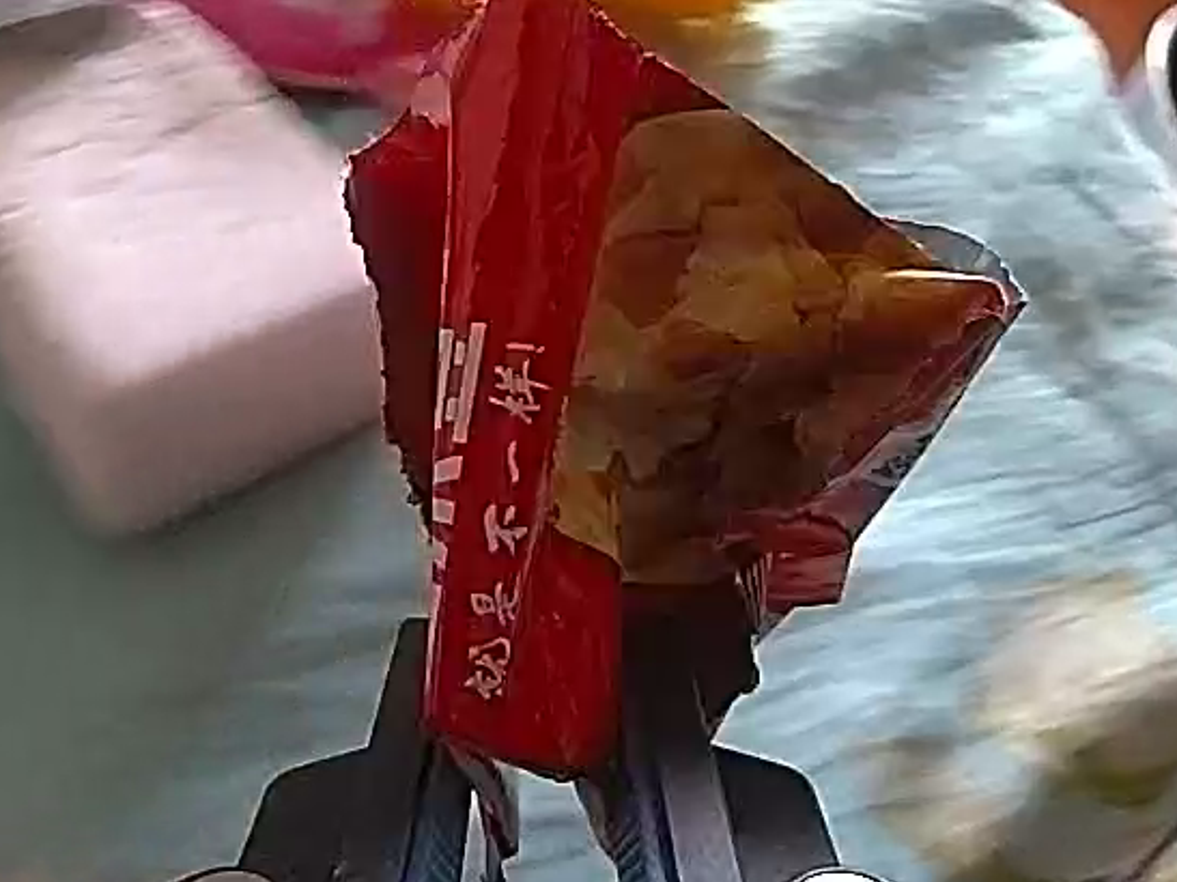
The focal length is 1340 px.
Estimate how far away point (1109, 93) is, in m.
0.260
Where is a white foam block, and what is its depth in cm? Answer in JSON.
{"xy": [138, 222], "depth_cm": 16.1}
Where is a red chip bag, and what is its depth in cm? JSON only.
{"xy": [665, 358], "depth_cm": 9.8}
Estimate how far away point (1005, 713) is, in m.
0.161
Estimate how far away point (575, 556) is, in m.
0.098
